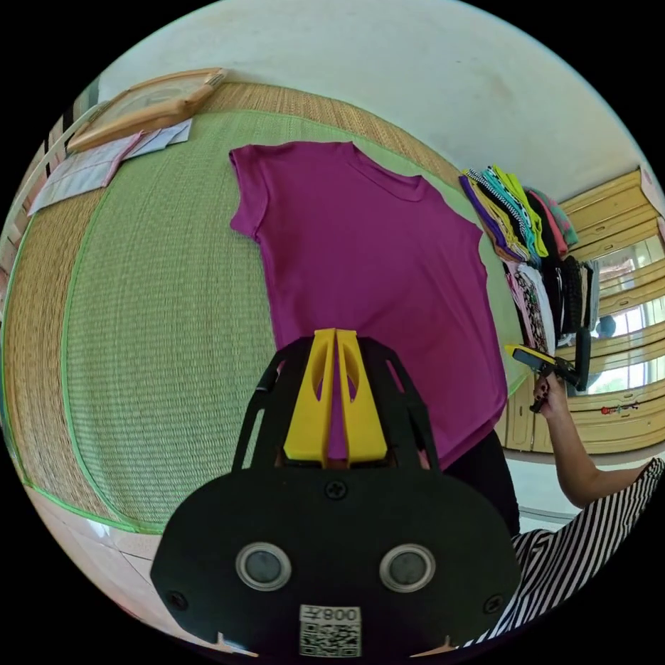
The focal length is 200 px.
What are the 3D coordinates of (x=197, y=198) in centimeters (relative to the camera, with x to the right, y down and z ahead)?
(-19.2, -19.1, 20.9)

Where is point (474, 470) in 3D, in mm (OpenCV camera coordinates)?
(297, 287, 293)

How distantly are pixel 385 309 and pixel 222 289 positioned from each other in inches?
8.87

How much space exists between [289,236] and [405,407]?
254mm

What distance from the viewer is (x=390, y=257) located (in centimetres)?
32.4

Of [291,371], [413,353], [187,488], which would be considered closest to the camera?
[291,371]

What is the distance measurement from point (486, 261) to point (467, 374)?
0.45 m

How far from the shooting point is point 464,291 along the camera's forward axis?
16.02 inches

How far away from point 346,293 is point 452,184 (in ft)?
2.46

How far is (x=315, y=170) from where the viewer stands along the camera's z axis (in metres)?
0.29

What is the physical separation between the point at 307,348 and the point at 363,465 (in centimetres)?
6.3

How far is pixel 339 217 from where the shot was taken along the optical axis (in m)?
0.29

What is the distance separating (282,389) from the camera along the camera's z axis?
0.08 metres

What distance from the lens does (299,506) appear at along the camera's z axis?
4.1cm

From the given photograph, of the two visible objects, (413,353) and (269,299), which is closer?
(269,299)

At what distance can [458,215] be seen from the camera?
0.49 meters

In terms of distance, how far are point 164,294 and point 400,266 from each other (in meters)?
0.35

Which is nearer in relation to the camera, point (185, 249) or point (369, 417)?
point (369, 417)

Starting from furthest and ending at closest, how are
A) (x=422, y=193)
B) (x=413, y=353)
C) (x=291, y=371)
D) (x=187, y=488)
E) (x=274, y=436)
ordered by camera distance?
(x=422, y=193) > (x=413, y=353) > (x=187, y=488) > (x=291, y=371) > (x=274, y=436)

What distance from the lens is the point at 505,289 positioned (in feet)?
1.89

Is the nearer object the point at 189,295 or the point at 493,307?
the point at 189,295

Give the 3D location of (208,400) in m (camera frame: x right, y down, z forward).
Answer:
(-0.136, 0.073, 0.186)

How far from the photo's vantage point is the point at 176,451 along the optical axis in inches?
6.18
